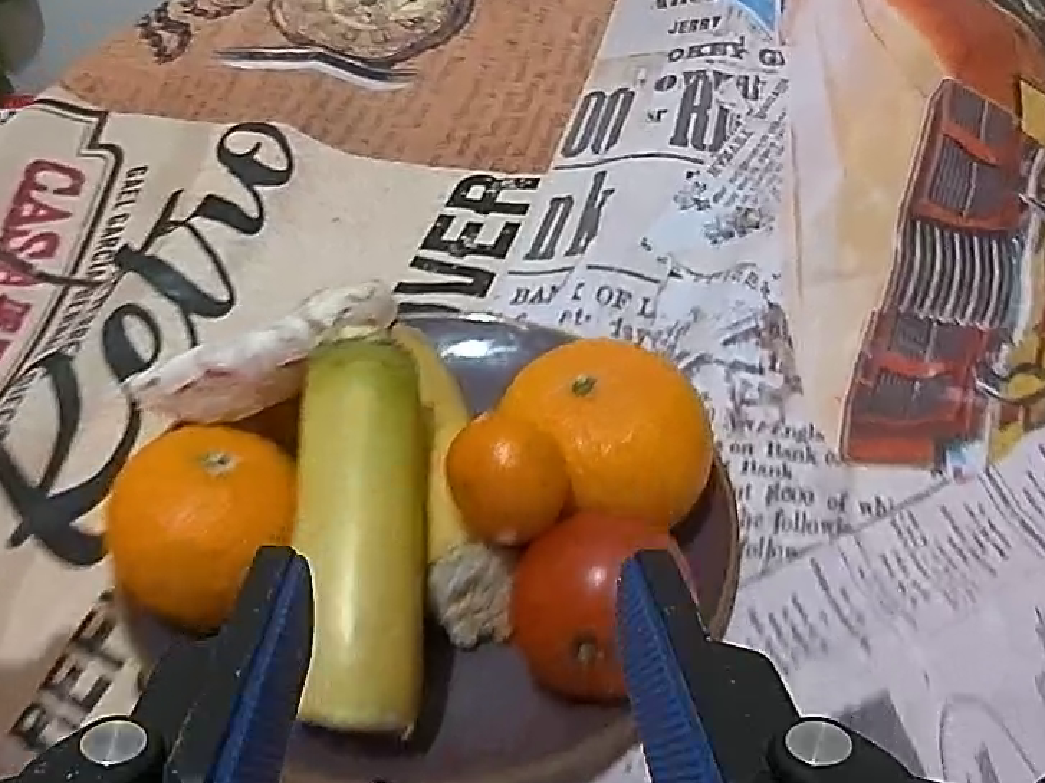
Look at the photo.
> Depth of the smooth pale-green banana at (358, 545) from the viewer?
Roughly 222mm.
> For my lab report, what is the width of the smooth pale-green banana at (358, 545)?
Roughly 36mm.
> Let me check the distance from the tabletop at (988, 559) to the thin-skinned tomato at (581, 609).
Roughly 138mm.
